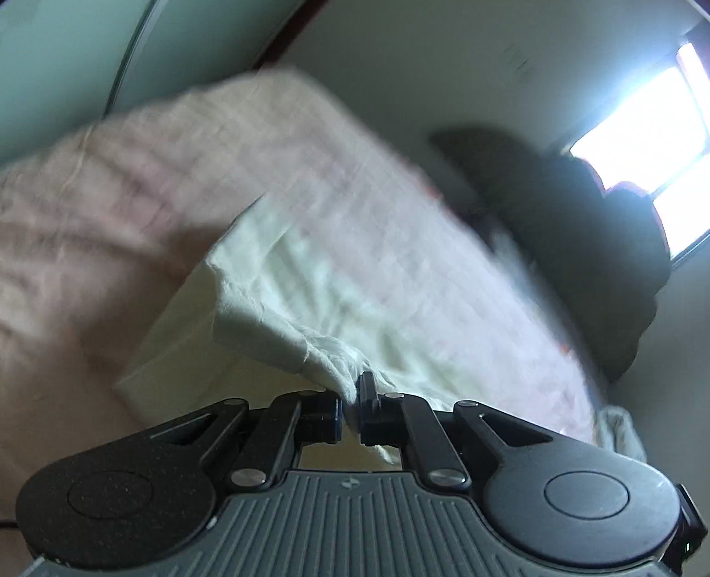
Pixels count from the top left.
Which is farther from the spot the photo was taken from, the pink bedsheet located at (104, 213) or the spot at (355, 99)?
the spot at (355, 99)

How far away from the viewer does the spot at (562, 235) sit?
around 1361 mm

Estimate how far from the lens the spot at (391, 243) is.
around 407 mm

